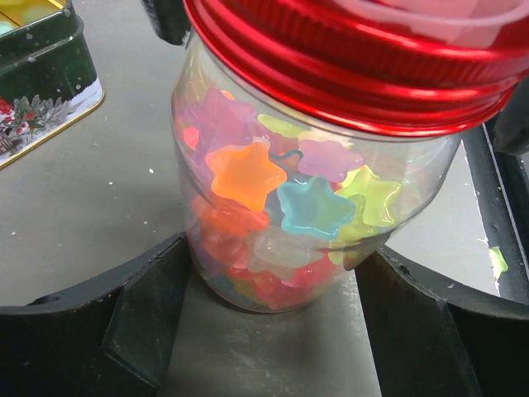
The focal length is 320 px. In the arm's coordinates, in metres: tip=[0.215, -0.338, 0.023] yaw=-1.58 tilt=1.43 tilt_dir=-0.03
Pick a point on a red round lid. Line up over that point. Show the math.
Red round lid: pixel (353, 68)
Where the gripper would land: (267, 251)
Gap right in the image ≈ -0.003 m
Gap up in the image ≈ -0.021 m, ignoring height (the point only appears above the landing spot because of the viewpoint)
Image right, in the arm's axes = (cos(yaw), sin(yaw)) = (cos(-1.58), sin(-1.58)) = (-0.009, -1.000)
Image up, in the arm's axes = (-sin(yaw), cos(yaw)) = (1.000, -0.009)
Move = gap right × image right + gap up × image up = -0.003 × (-0.009, -1.000) + (-0.021) × (1.000, -0.009) = (-0.021, 0.003) m
New position = tip + move = (0.215, -0.338) + (-0.021, 0.003) = (0.194, -0.335) m
Length of the move = √((-0.021)² + 0.003²) = 0.021 m
Lined up before the move (within 0.02 m)? 0.021 ≥ 0.02, so no
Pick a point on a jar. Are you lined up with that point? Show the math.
Jar: pixel (298, 185)
Where the gripper would land: (267, 251)
Gap right in the image ≈ -0.005 m, ignoring height (the point only appears right of the landing spot because of the viewpoint)
Gap up in the image ≈ -0.023 m, ignoring height (the point only appears above the landing spot because of the viewpoint)
Image right, in the arm's axes = (cos(yaw), sin(yaw)) = (cos(-1.58), sin(-1.58)) = (-0.009, -1.000)
Image up, in the arm's axes = (-sin(yaw), cos(yaw)) = (1.000, -0.009)
Move = gap right × image right + gap up × image up = -0.005 × (-0.009, -1.000) + (-0.023) × (1.000, -0.009) = (-0.023, 0.005) m
New position = tip + move = (0.215, -0.338) + (-0.023, 0.005) = (0.192, -0.333) m
Length of the move = √((-0.023)² + 0.005²) = 0.024 m
Lined up (within 0.02 m)? 0.024 ≥ 0.02, so no
